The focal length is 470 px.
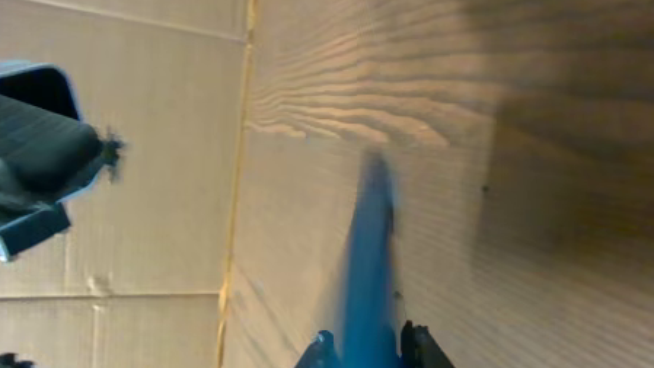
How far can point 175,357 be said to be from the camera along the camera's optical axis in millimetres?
706

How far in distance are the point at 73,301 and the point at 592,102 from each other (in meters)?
0.69

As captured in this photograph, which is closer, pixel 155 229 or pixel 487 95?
pixel 487 95

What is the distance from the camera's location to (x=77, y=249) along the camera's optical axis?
2.127 ft

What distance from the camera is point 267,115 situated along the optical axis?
57.4cm

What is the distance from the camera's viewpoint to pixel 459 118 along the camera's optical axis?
224mm

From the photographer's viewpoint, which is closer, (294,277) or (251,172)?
(294,277)

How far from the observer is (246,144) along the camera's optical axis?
66.8cm

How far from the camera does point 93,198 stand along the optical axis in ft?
2.13

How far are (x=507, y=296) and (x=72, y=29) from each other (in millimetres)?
631

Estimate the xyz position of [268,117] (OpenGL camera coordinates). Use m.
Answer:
(-0.067, 0.078, -0.566)

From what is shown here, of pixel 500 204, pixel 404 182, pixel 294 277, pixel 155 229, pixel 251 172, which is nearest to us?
pixel 500 204

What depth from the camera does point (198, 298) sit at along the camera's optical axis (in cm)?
70.7

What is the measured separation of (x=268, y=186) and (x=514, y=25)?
0.38m

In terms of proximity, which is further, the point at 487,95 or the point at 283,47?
the point at 283,47

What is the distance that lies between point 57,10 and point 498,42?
1.958ft

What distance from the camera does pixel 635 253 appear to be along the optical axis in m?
0.14

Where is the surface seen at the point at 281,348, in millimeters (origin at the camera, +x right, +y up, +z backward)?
(-43, -158, -449)

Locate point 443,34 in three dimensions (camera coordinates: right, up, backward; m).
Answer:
(0.060, 0.077, -0.243)

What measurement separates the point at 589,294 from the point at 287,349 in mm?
332

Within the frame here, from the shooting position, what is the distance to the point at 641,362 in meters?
0.13

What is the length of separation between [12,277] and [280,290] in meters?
0.40

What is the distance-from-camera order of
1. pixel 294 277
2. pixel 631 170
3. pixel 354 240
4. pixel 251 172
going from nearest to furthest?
1. pixel 631 170
2. pixel 354 240
3. pixel 294 277
4. pixel 251 172
